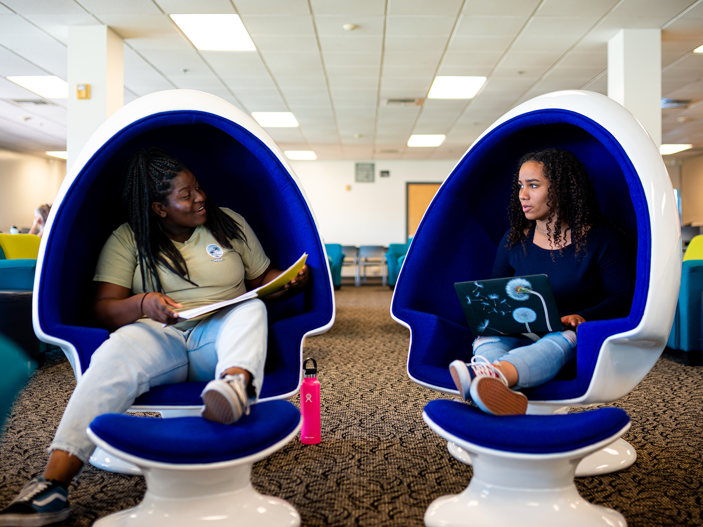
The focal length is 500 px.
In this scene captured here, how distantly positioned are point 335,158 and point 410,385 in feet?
28.4

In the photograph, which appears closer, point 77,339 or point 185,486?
point 185,486

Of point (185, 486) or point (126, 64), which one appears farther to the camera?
point (126, 64)

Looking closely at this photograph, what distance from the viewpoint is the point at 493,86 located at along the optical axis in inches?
237

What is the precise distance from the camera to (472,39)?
468cm

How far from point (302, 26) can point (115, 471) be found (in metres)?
3.95

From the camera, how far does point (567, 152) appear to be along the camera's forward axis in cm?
172

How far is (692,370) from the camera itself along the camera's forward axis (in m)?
2.91

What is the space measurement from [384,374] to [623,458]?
140 centimetres

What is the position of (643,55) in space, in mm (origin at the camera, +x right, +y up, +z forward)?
(2680, 1913, 4596)

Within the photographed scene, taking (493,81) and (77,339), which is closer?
(77,339)

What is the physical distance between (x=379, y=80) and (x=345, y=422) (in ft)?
15.5

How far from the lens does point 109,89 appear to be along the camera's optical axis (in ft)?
15.1

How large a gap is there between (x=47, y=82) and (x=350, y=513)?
652 cm

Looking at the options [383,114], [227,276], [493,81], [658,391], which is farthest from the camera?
[383,114]

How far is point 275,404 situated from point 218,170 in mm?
1001

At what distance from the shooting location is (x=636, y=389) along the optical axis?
2.50 meters

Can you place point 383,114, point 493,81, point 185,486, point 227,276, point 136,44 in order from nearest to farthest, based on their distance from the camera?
point 185,486, point 227,276, point 136,44, point 493,81, point 383,114

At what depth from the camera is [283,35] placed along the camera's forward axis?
15.1 ft

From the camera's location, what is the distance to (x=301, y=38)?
4655 mm

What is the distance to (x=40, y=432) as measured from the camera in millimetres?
1917

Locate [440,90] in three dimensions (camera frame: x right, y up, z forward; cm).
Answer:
(110, 215, 621)

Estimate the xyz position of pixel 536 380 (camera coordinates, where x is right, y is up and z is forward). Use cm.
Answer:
(51, -32, 137)
